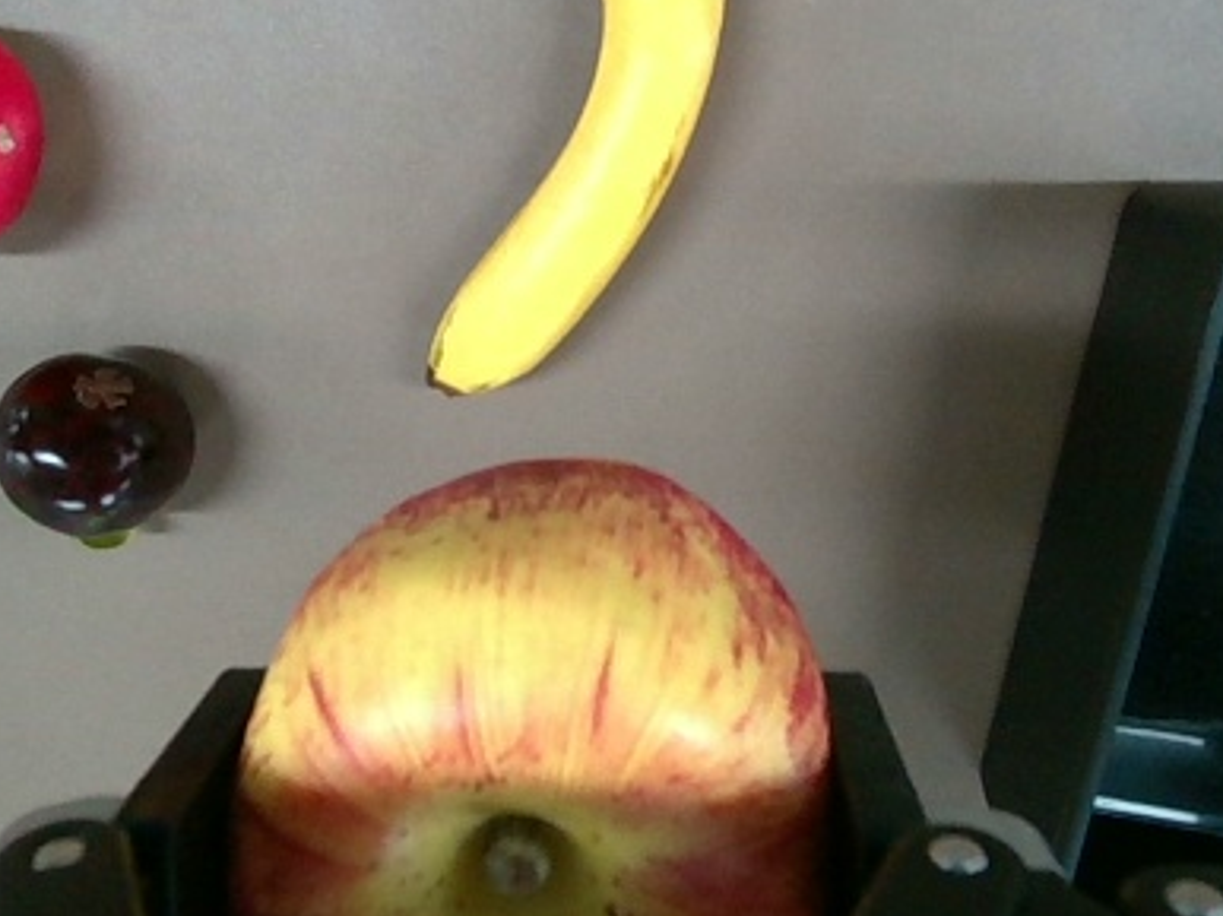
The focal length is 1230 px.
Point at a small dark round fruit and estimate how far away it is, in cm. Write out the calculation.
Position in the image: (90, 448)
Endpoints: (0, 400), (178, 490)
Apparent span = √((178 - 0)² + (490 - 400)²) = 199 px
Actual span ≈ 6.1 cm
Distance from the camera = focal length · actual span / apparent span = 1230 · 6.1 / 199 = 37.7 cm
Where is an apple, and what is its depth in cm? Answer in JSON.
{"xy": [530, 765], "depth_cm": 11.5}
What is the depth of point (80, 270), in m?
0.42
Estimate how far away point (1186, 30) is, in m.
0.39
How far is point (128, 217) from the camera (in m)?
0.42
